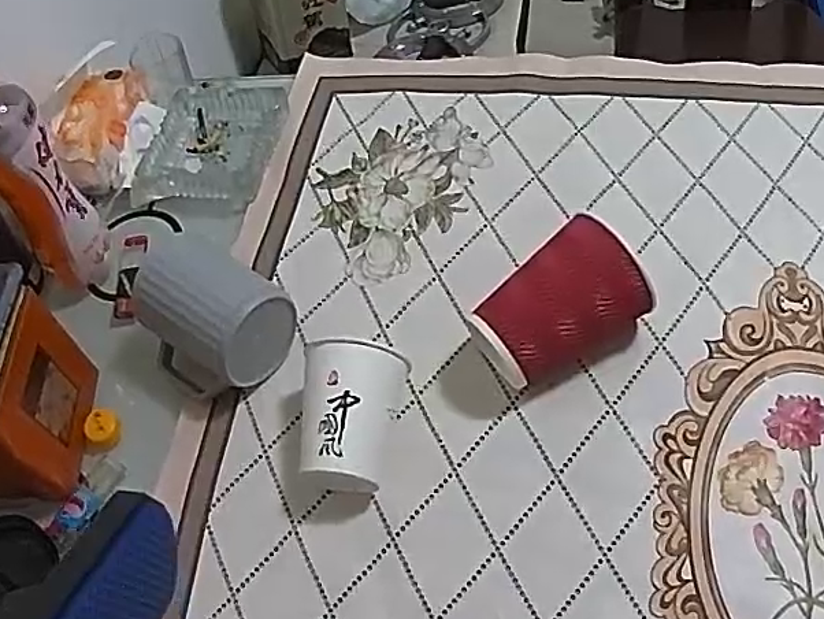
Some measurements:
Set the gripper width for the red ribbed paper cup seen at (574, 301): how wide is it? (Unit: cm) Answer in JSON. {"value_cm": 7.5}
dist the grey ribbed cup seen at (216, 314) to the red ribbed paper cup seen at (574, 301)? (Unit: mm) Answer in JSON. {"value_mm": 234}
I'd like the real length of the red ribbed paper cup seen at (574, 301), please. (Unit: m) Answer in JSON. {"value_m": 0.113}
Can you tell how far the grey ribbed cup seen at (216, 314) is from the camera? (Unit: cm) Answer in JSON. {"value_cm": 52.9}
